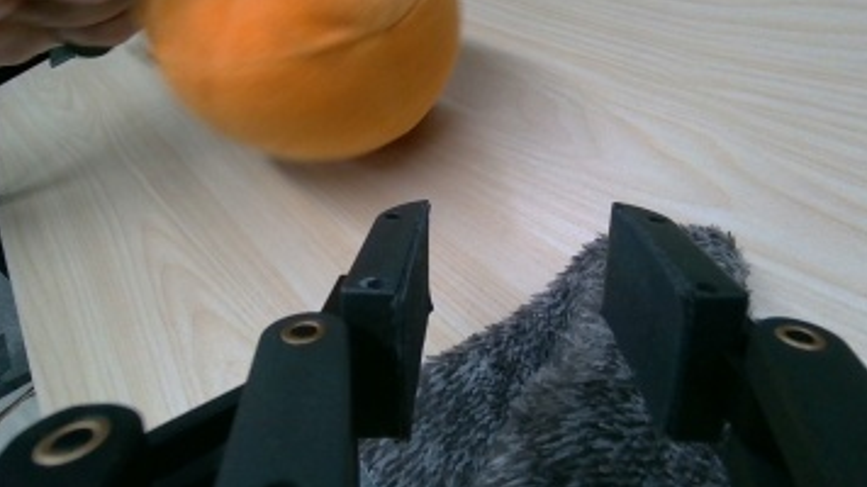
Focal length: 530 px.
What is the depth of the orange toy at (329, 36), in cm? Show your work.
True size ≈ 12.1 cm
Opposite edges: (147, 36), (456, 36)
Apparent size = 456 - 147 = 309 px
Depth = focal length × true size / apparent size = 530 × 12.1 / 309 = 20.8 cm
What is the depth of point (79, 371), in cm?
22.4
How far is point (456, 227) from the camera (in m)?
0.220
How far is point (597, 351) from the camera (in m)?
0.127
